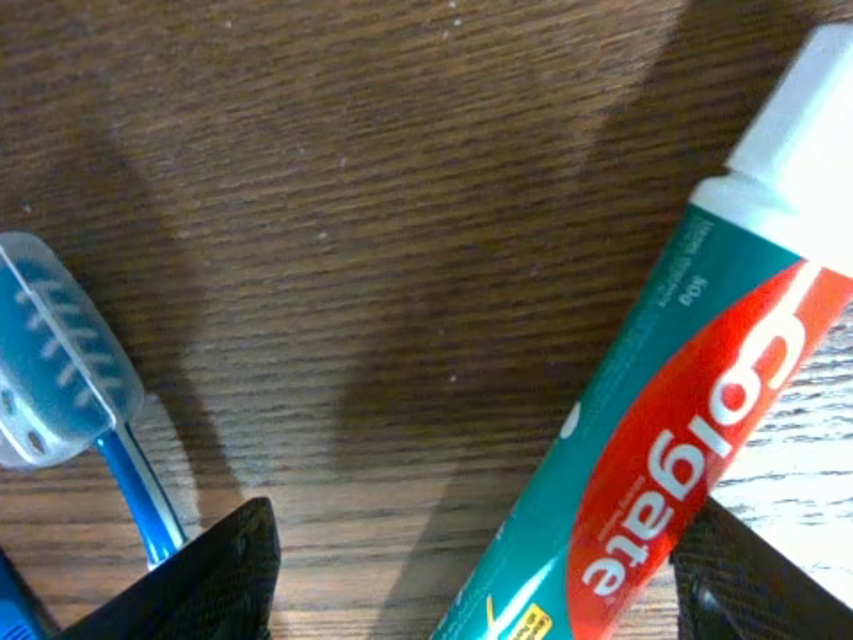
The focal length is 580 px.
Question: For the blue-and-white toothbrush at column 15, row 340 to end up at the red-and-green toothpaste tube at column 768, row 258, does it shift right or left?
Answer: right

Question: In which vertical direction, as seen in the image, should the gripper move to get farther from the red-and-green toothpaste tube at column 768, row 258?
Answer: down

